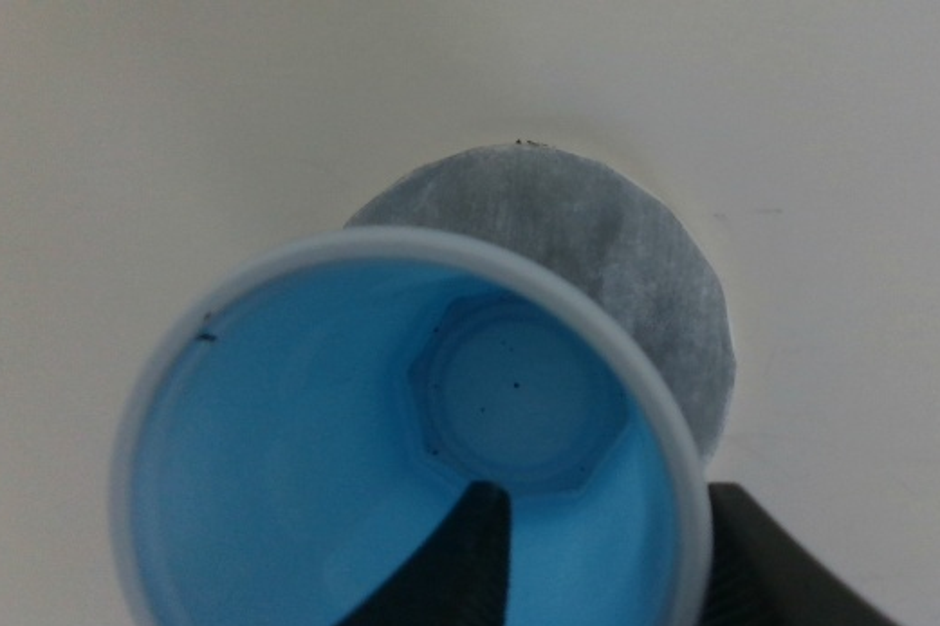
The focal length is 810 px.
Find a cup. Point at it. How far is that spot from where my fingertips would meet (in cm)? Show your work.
Where the fingertips would meet: at (595, 548), depth ≈ 11.9 cm
Cup: at (396, 368), depth ≈ 15.5 cm
Ahead = object depth - fingertip depth = 15.5 - 11.9 = 3.6 cm
Right of the fingertips ≈ -3.6 cm
Down from the fingertips ≈ -2.4 cm
Total distance = √(ahead² + right² + down²) = √(3.6² + (-3.6)² + (-2.4)²) = 5.6 cm
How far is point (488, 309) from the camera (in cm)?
15.8
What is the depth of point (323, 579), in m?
0.13
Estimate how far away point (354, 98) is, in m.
0.17
